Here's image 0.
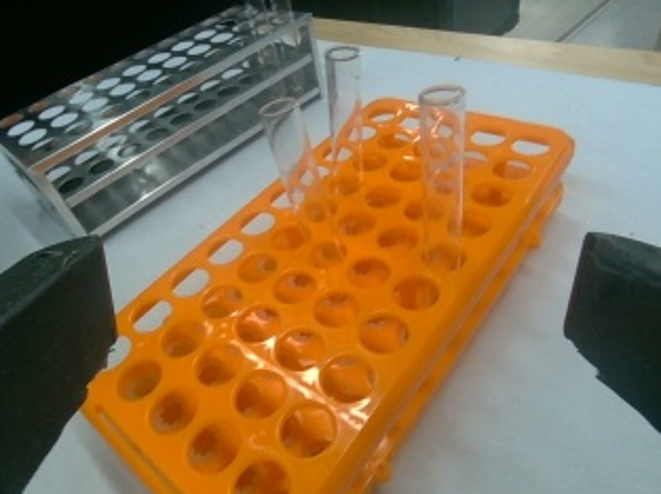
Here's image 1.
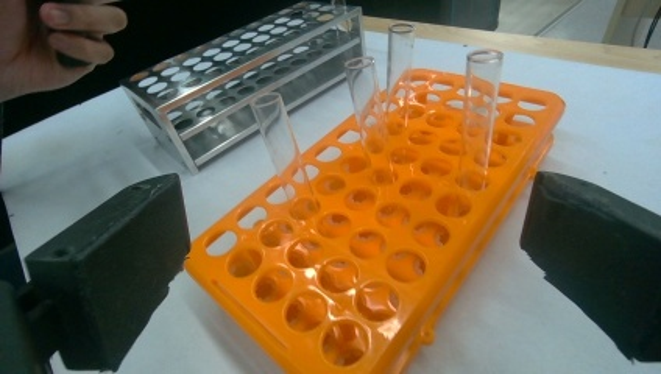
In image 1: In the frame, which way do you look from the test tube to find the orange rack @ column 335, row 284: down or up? Down.
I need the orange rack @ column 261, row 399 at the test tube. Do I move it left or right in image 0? Right.
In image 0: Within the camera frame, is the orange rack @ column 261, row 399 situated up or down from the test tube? Down.
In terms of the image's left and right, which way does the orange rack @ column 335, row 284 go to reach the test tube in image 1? Right.
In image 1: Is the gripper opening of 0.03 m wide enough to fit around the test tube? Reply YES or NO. YES.
